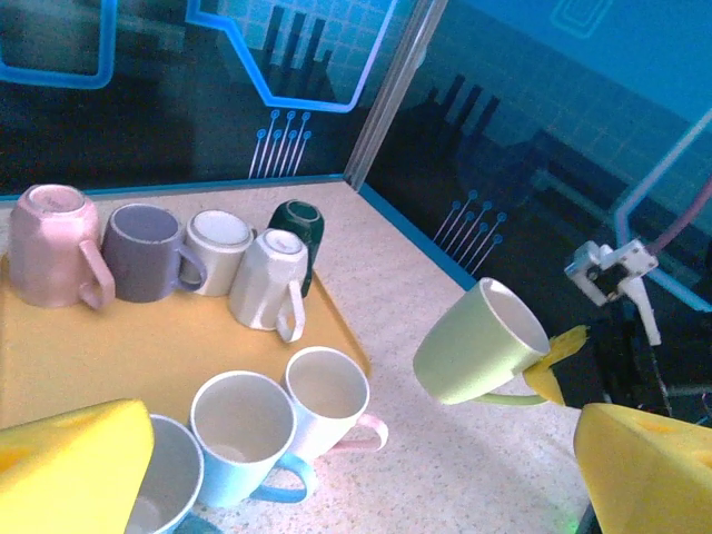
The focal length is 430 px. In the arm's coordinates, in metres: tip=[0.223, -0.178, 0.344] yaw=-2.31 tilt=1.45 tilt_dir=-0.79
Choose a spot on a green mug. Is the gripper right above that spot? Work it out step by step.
Green mug: at (478, 354)
Spot straight below the gripper: below the image
Gap right in the image: about 0.162 m
Gap up in the image: about 0.201 m
Image right, in the arm's axes = (cos(yaw), sin(yaw)) = (cos(-2.31), sin(-2.31)) = (-0.674, -0.739)
Image up, in the arm's axes = (-sin(yaw), cos(yaw)) = (0.739, -0.674)
Move = gap right * image right + gap up * image up = 0.162 * (-0.674, -0.739) + 0.201 * (0.739, -0.674) = (0.039, -0.255) m
Target = tip + move = (0.223, -0.178) + (0.039, -0.255) = (0.262, -0.433) m
Distance to move = sqrt(0.039^2 + (-0.255)^2) = 0.258 m
Lined up (within 0.02 m)? 0.258 >= 0.02, so no
